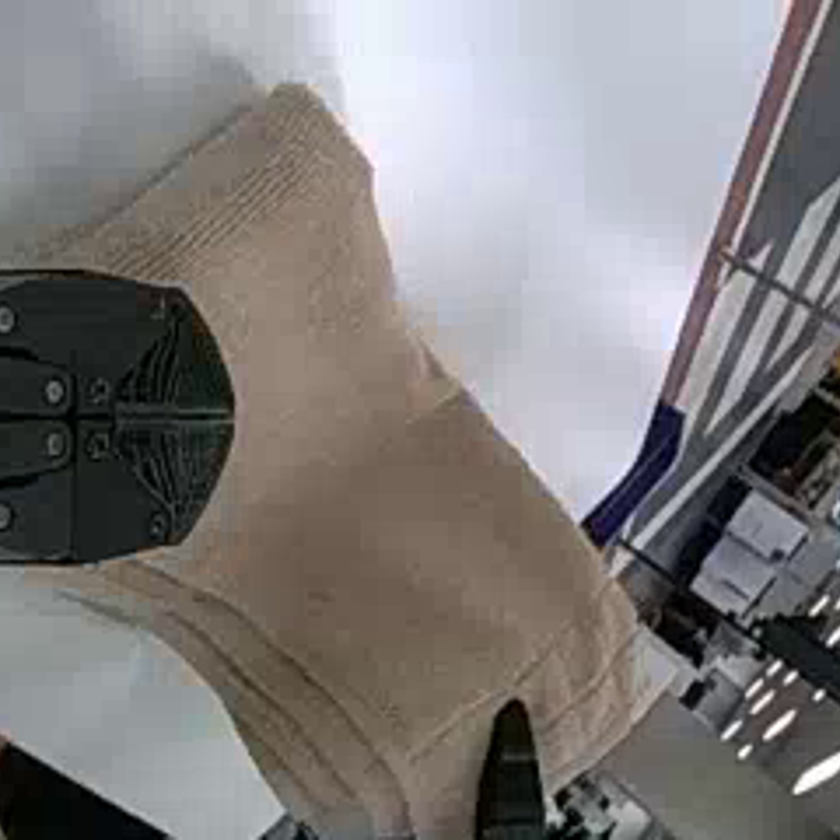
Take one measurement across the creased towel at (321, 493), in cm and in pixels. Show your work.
True size ≈ 18.0 cm
Edge pixels: (120, 612), (473, 404)
Size in the image = √((473 − 120)² + (612 − 404)²) = 410 px
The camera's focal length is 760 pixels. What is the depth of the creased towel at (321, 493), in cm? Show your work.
Depth = focal length × true size / size in the image = 760 × 18.0 / 410 = 33.4 cm
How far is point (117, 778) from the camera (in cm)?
41.8
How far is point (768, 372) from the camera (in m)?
6.150
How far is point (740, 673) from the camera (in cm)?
786.5
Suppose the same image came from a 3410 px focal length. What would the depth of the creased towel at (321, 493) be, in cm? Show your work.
Depth = focal length × true size / size in the image = 3410 × 18.0 / 410 = 149.7 cm
